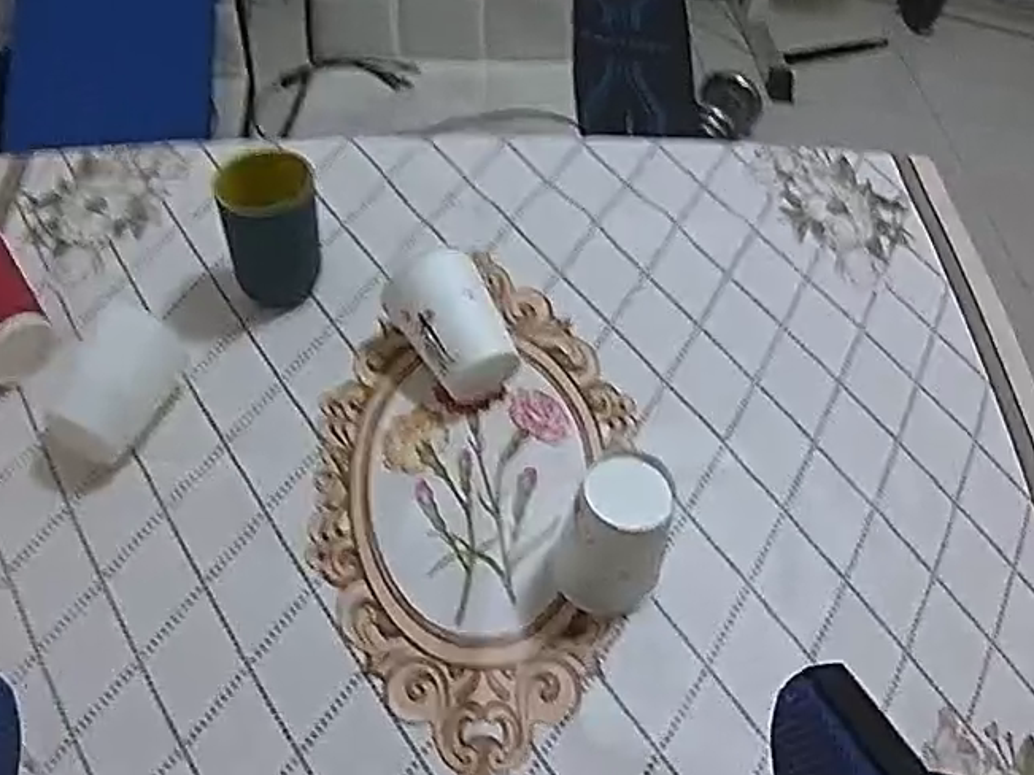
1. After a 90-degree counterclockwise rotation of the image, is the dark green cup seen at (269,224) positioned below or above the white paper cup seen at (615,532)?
Below
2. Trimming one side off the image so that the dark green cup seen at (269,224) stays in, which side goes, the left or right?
Right
